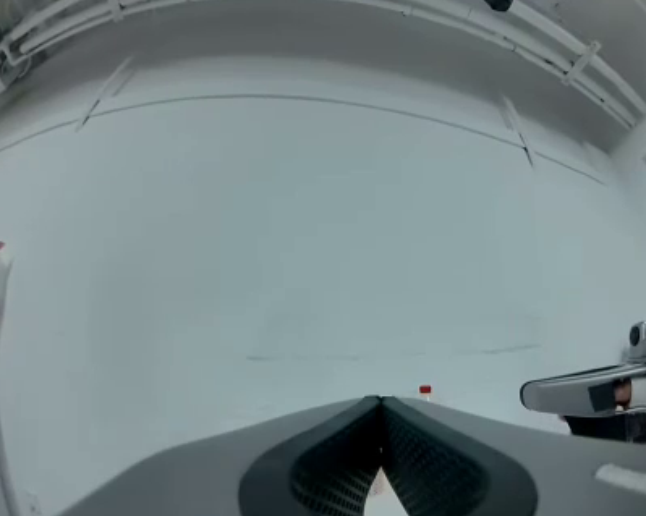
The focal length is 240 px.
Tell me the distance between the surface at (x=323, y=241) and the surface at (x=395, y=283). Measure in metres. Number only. 0.262
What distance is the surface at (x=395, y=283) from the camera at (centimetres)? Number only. 72.0
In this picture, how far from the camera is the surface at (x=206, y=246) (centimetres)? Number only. 75.8
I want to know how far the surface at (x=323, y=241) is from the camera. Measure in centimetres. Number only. 76.9
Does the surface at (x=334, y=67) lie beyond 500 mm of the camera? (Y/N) Y
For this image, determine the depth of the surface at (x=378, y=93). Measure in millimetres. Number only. 1076
